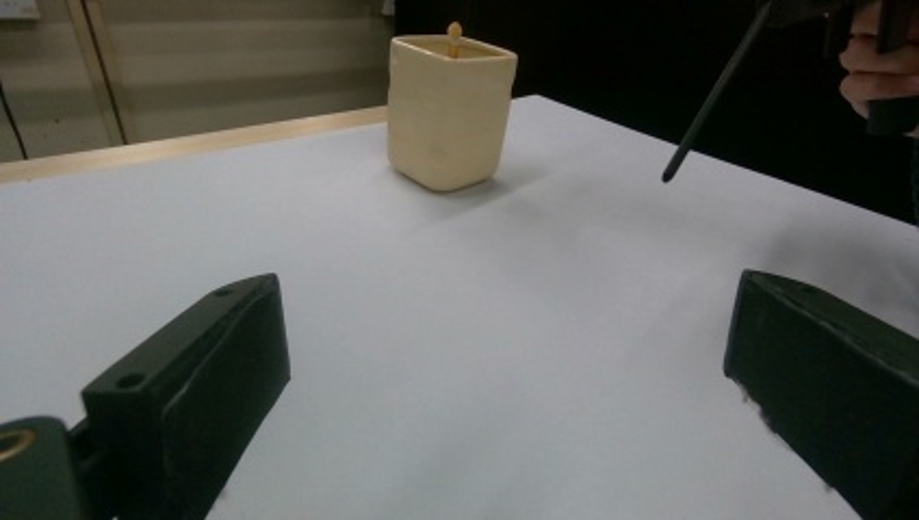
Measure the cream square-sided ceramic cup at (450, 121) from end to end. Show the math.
Actual size ≈ 10.2 cm
Opposite edges: (448, 190), (453, 60)
Apparent size = √((453 − 448)² + (190 − 60)²) = 130 px
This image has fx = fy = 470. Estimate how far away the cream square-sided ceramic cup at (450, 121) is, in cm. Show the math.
Depth = focal length × actual size / apparent size = 470 × 10.2 / 130 = 36.9 cm
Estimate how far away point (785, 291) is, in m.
0.080
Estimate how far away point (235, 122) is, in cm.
148.7
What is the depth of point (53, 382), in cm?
20.3
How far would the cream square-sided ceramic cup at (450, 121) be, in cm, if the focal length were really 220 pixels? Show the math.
Depth = focal length × actual size / apparent size = 220 × 10.2 / 130 = 17.3 cm
